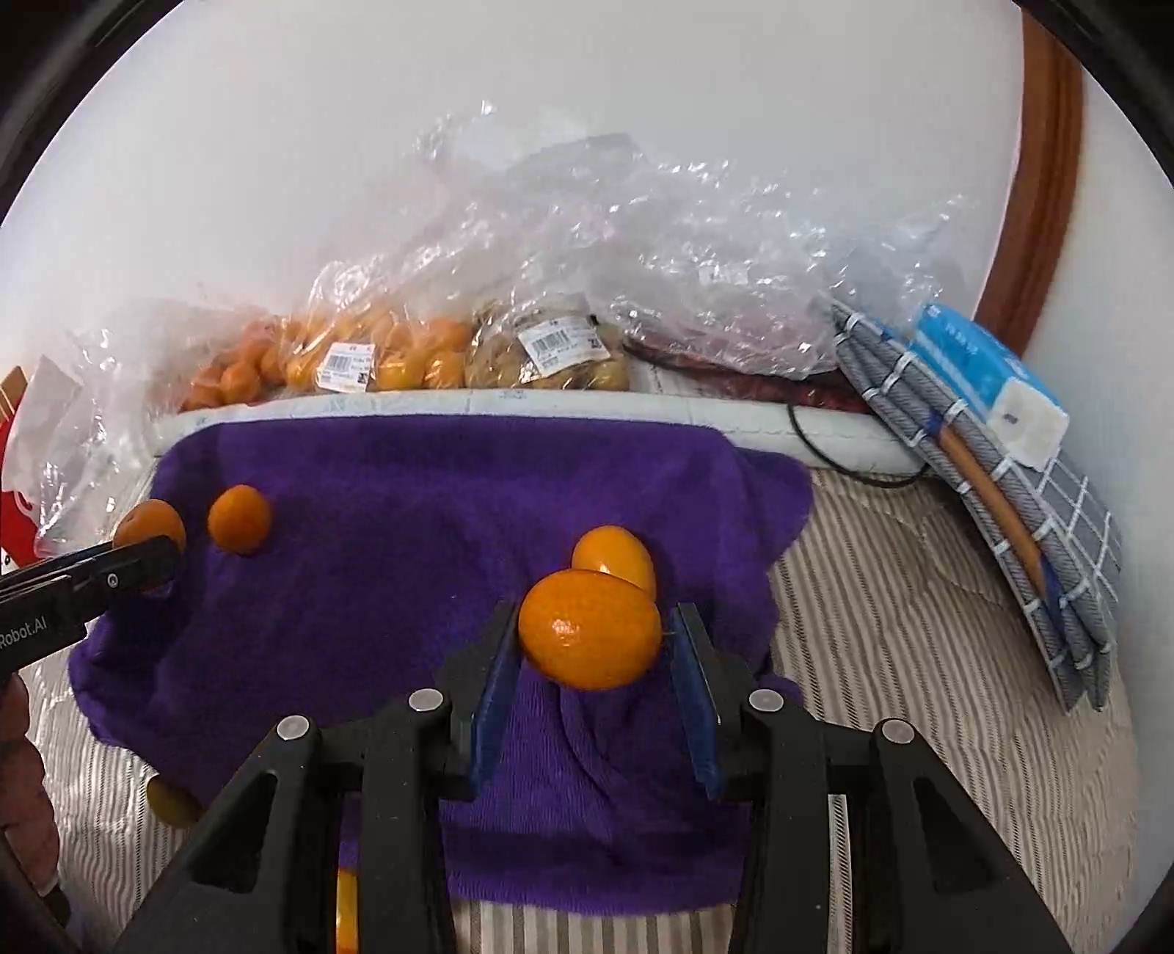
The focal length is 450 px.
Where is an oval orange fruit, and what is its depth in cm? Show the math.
Position in the image: (588, 630)
Opposite edges: (519, 618), (660, 643)
Size in pixels = √((660 − 519)² + (643 − 618)²) = 143 px
Actual size ≈ 3.5 cm
Depth = focal length × actual size ÷ size in pixels = 450 × 3.5 ÷ 143 = 11.0 cm
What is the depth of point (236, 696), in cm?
14.6
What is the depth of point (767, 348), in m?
0.24
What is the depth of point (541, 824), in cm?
12.9
